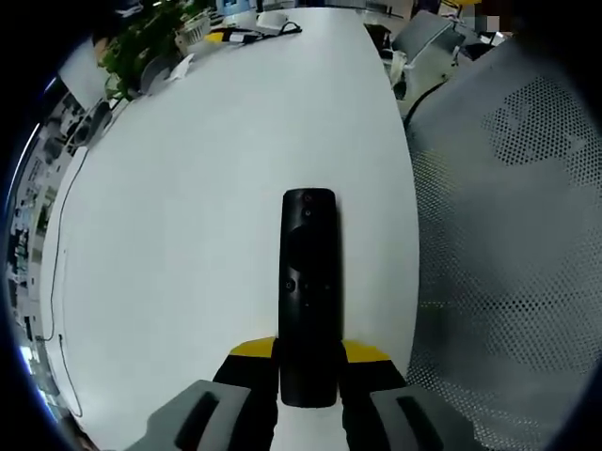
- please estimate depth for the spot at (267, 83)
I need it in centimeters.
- 20 centimeters
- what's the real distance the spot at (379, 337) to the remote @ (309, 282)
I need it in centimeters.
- 6 centimeters
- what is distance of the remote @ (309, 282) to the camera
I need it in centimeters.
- 11 centimeters
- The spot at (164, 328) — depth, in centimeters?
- 12 centimeters
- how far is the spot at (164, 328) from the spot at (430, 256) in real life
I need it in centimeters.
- 22 centimeters
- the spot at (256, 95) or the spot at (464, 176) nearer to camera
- the spot at (464, 176)
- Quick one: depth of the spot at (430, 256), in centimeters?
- 13 centimeters
